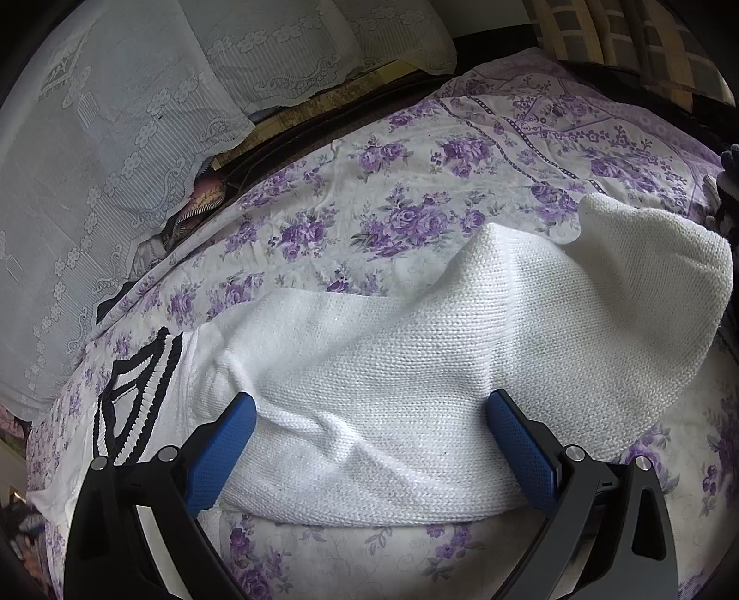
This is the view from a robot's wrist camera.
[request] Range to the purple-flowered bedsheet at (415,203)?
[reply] 21.1cm.
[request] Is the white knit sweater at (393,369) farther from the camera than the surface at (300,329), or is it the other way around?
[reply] The surface at (300,329).
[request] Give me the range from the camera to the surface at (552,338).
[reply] 10.5cm.
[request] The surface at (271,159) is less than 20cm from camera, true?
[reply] No.
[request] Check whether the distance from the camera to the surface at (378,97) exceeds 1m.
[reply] No.
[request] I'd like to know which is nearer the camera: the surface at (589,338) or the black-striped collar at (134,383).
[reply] The surface at (589,338).
